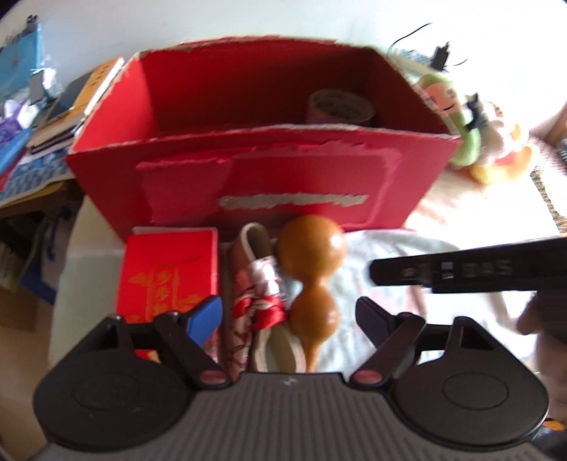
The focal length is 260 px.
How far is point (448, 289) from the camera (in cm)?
10.0
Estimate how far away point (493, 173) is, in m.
0.291
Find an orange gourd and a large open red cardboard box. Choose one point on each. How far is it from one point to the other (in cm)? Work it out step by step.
Orange gourd: at (312, 248), depth ≈ 19.6 cm
Large open red cardboard box: at (248, 184), depth ≈ 18.0 cm
Difference in the image plane ≈ 6.4 cm
Depth difference = 19.6 - 18.0 = 1.6 cm
Distance = √(difference in the image plane² + depth difference²) = √(6.4² + 1.6²) = 6.6 cm
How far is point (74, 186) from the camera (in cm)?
31.6
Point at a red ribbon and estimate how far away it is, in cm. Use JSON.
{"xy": [270, 313], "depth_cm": 17.5}
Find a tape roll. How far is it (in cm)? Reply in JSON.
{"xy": [340, 106], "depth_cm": 32.8}
